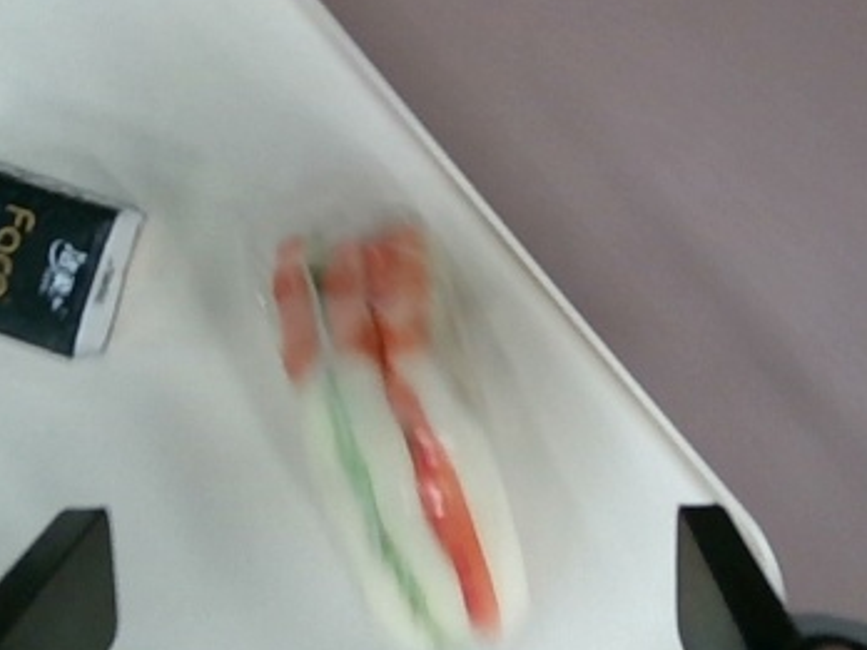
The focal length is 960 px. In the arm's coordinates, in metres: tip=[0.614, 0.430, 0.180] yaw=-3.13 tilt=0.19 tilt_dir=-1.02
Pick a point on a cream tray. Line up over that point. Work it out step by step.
Cream tray: at (31, 36)
Where the gripper would land: (493, 353)
Error right in the image ≈ -0.171 m
Error up in the image ≈ 0.121 m
Image right, in the arm's axes = (cos(yaw), sin(yaw)) = (cos(-3.13), sin(-3.13)) = (-1.000, -0.012)
Image up, in the arm's axes = (-sin(yaw), cos(yaw)) = (0.012, -1.000)
Move = error right * image right + error up * image up = -0.171 * (-1.000, -0.012) + 0.121 * (0.012, -1.000) = (0.172, -0.119) m
Goal = tip + move = (0.614, 0.430) + (0.172, -0.119) = (0.786, 0.311) m
Distance to move = sqrt(0.172^2 + (-0.119)^2) = 0.209 m
Lined up already (within 0.02 m)? 0.209 >= 0.02, so no
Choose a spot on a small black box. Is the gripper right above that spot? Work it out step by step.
Small black box: at (11, 255)
Where the gripper would land: (493, 353)
Error right in the image ≈ -0.162 m
Error up in the image ≈ 0.039 m
Image right, in the arm's axes = (cos(yaw), sin(yaw)) = (cos(-3.13), sin(-3.13)) = (-1.000, -0.012)
Image up, in the arm's axes = (-sin(yaw), cos(yaw)) = (0.012, -1.000)
Move = error right * image right + error up * image up = -0.162 * (-1.000, -0.012) + 0.039 * (0.012, -1.000) = (0.162, -0.037) m
Goal = tip + move = (0.614, 0.430) + (0.162, -0.037) = (0.776, 0.393) m
Distance to move = sqrt(0.162^2 + (-0.037)^2) = 0.166 m
Lined up (within 0.02 m)? 0.166 >= 0.02, so no
